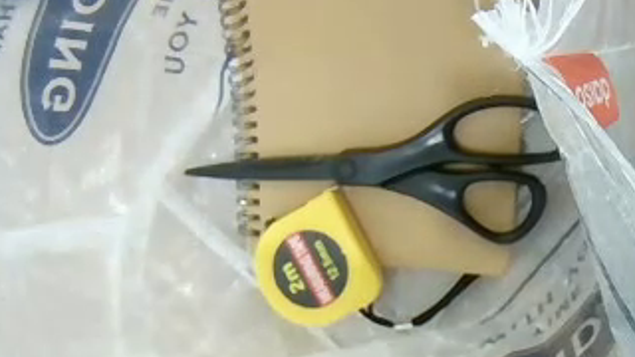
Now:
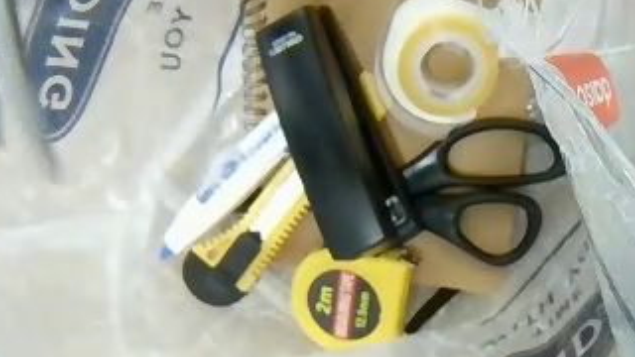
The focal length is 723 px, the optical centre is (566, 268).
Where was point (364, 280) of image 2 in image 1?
moved
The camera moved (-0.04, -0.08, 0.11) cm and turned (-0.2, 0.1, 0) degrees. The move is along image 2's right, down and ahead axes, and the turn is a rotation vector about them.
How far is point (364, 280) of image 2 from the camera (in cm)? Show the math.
Match in image 1: it moved, so can't triangulate
Depth: about 25.1 cm
